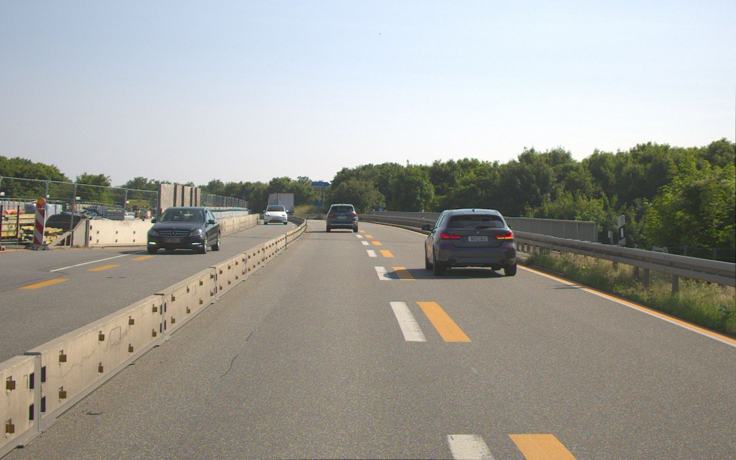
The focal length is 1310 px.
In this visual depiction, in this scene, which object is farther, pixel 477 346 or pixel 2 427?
pixel 477 346

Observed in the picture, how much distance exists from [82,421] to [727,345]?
8.05m

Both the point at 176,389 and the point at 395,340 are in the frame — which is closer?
the point at 176,389

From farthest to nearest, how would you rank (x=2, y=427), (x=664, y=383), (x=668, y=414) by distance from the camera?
1. (x=664, y=383)
2. (x=668, y=414)
3. (x=2, y=427)

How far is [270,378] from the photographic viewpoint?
38.6 feet

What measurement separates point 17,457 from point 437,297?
1428 cm

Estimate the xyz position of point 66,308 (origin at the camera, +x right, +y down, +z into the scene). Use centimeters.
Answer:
(-430, 118, 1889)

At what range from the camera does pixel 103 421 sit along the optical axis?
9.40m

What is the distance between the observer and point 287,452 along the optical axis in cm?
824

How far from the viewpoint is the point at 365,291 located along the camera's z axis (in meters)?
23.3

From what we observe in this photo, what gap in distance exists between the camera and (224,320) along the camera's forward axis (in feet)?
56.9

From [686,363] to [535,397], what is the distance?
2.86 m

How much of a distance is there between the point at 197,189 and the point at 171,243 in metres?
16.7

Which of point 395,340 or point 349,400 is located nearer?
point 349,400

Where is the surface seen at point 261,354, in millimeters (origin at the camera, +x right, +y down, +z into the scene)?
(-1108, 1359, 13951)

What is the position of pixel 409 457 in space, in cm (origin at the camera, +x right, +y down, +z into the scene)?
(27, 143, 816)

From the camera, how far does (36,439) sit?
8297 mm

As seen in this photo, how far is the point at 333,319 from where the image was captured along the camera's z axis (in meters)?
17.6

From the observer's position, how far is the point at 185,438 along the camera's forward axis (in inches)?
344

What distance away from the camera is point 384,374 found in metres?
12.0

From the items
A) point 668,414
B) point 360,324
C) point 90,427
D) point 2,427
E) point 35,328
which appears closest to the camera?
point 2,427

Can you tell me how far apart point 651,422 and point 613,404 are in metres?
0.90

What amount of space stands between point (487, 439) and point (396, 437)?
1.99ft
